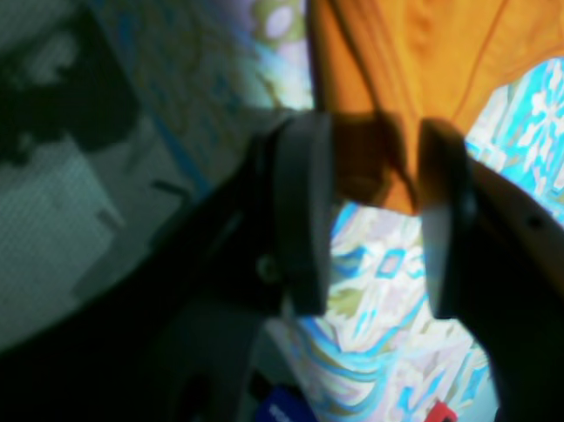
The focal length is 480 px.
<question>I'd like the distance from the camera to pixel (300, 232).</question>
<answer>Pixel (300, 232) sits about 85 millimeters away.</answer>
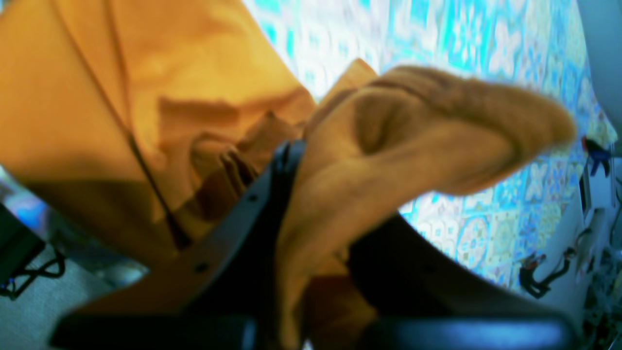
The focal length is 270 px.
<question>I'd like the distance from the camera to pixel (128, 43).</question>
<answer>Pixel (128, 43) sits about 134 millimeters away.</answer>
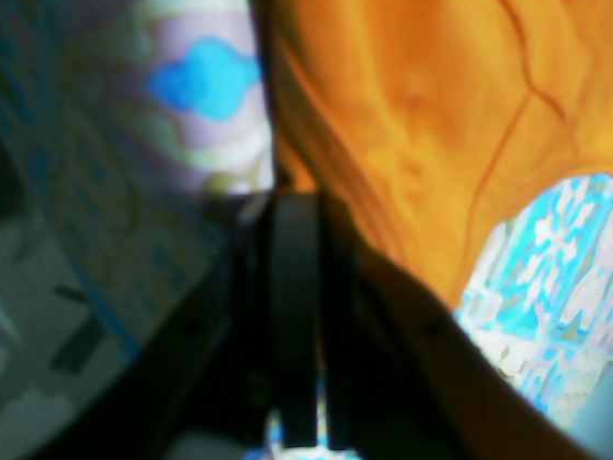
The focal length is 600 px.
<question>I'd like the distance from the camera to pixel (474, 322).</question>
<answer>Pixel (474, 322) sits about 216 millimeters away.</answer>
